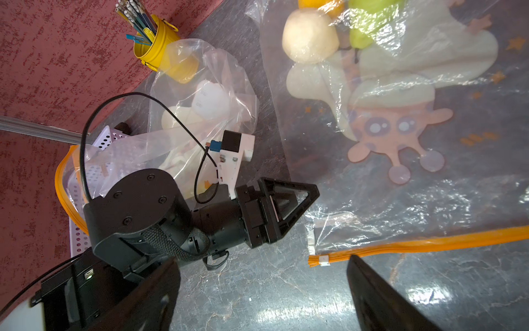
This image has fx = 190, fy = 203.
Operator question: is the green pear to the gripper's left in this view?
1: No
2: Yes
-> 1
What's the approach-axis offset to the green pear from the fingertips?
1: 0.282 metres
2: 0.154 metres
3: 0.947 metres
4: 0.517 metres
-> 1
My hand camera: how far up or down to the green pear from my aim?
1: down: 0.122 metres
2: up: 0.122 metres
-> 2
